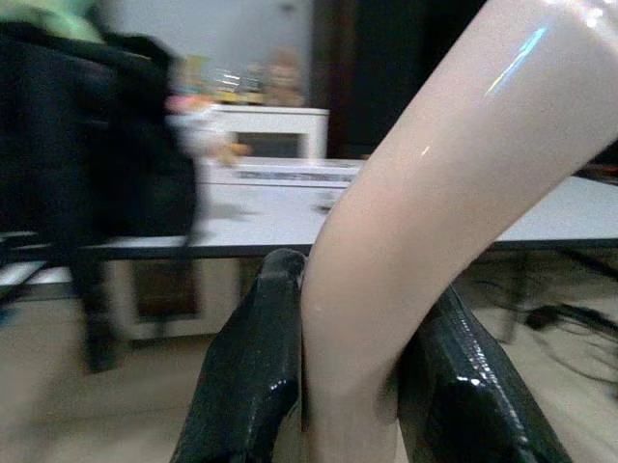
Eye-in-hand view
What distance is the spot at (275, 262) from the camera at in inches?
2.9

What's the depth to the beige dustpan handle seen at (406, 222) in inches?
2.3

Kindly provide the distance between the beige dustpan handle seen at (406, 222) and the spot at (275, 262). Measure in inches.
1.1

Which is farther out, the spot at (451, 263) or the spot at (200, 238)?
spot at (200, 238)

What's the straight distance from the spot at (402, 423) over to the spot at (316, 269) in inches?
1.3

